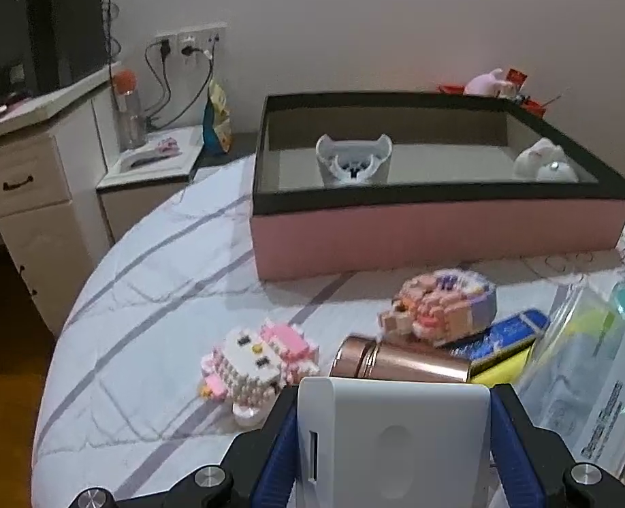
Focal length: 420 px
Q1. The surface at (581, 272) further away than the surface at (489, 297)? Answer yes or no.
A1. Yes

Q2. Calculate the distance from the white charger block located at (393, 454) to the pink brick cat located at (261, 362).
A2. 10.1cm

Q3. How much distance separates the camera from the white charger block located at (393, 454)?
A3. 8.8cm

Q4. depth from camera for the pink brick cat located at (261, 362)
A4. 18.0cm

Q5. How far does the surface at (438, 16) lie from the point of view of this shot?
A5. 120.8cm

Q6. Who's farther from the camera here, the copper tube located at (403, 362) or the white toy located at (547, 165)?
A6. The white toy

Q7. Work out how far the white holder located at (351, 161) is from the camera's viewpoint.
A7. 29.4cm

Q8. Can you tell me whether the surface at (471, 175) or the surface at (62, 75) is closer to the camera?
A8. The surface at (471, 175)

